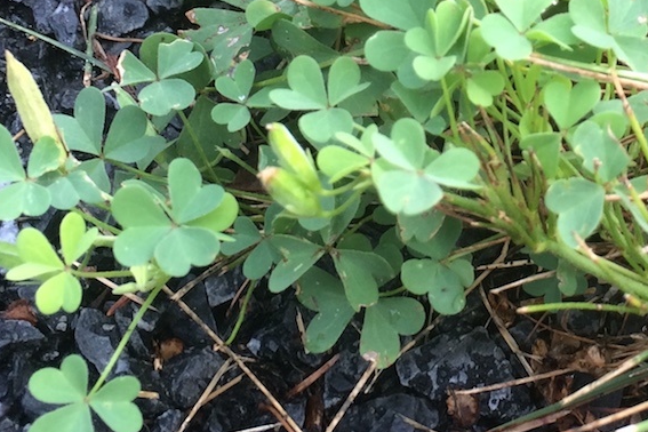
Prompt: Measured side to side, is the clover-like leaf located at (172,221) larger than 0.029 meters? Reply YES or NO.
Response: NO

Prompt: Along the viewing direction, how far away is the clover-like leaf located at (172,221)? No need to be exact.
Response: 0.17 meters

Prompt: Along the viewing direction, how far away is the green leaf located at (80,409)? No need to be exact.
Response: 0.18 meters

